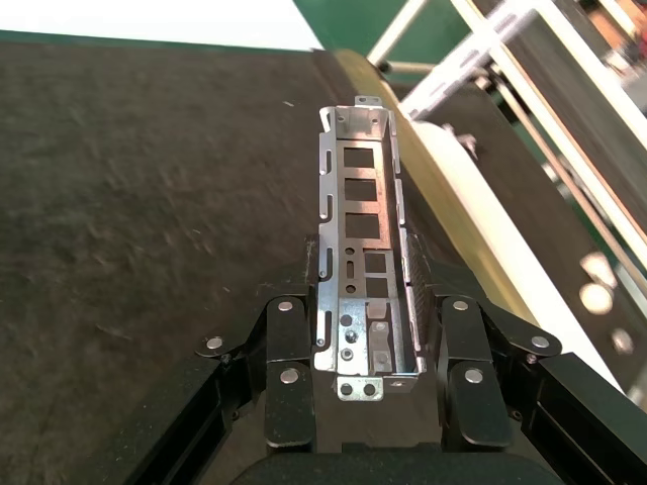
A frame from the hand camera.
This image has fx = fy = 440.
> Which of the spot @ [435, 193] and the spot @ [60, 201] is at the greater distance from the camera?
the spot @ [435, 193]
> What depth would a depth sensor at the camera report for pixel [5, 363]?
162 mm
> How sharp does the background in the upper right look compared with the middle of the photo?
Blurrier than the middle
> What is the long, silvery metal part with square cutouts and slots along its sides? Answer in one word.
Bracket
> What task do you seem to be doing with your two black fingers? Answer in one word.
Grasping
